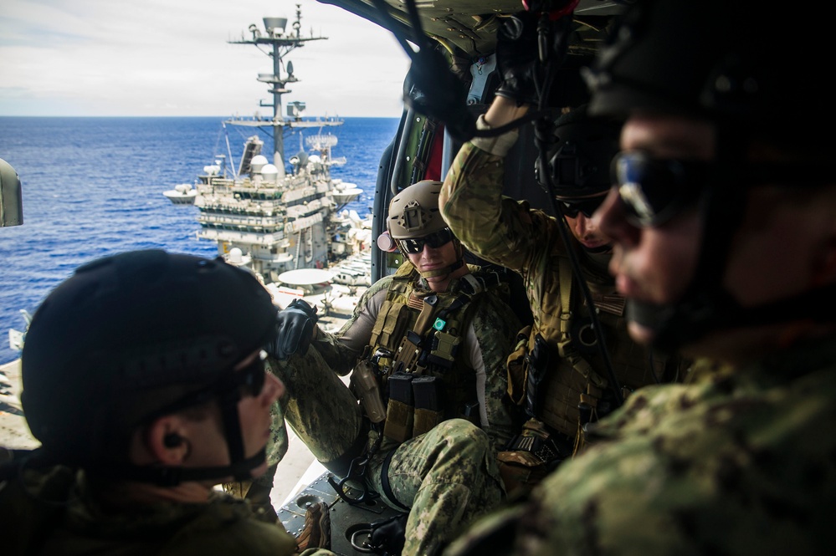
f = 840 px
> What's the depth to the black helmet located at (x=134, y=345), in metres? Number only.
0.809
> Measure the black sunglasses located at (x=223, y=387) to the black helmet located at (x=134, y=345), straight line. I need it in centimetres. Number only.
9.6
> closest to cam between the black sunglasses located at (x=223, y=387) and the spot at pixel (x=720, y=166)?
spot at pixel (x=720, y=166)
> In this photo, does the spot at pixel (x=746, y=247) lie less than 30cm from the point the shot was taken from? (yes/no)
No
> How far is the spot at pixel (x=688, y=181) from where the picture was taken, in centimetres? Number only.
60.0
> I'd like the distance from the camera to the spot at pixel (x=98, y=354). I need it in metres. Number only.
0.803
